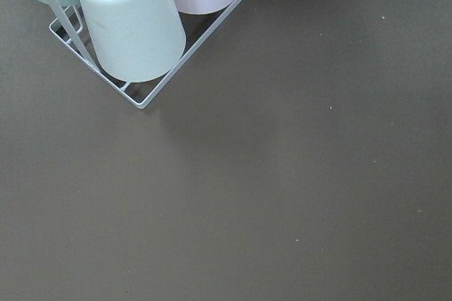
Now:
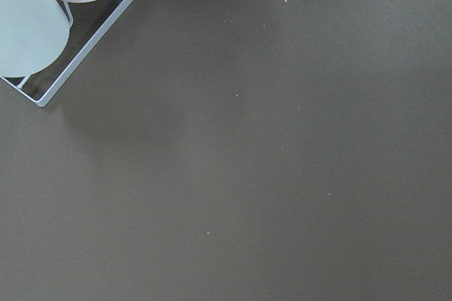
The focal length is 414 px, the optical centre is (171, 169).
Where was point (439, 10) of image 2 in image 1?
out of view
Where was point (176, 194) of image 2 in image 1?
[266, 200]
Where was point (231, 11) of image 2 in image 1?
[328, 25]
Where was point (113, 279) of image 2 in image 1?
[202, 277]
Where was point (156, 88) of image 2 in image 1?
[250, 96]
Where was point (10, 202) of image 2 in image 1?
[107, 197]
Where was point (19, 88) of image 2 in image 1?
[122, 90]
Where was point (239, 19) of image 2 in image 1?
[336, 34]
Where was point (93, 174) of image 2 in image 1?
[187, 176]
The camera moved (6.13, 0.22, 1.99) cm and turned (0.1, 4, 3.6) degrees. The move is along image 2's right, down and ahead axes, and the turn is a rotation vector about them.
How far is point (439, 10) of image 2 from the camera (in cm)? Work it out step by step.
Same point in image 1: out of view, so can't triangulate
Depth: about 41.0 cm
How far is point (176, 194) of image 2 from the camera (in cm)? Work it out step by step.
Same point in image 1: (266, 200)
Lens distortion: small
Without the rotation = (266, 200) rotated by (-0.1, -4, -3.6) degrees = (238, 195)
Parallax in x = 238 - 176 = 62 px
Pixels from centre = 238 - 171 = 67 px
Depth = (focal length * move right - pixels from centre * move ahead) / parallax = (414 * 6.13 - 67 * 1.99) / 62 = (2537.82 - 133.33) / 62 = 2404.49 / 62 = 38.8 cm
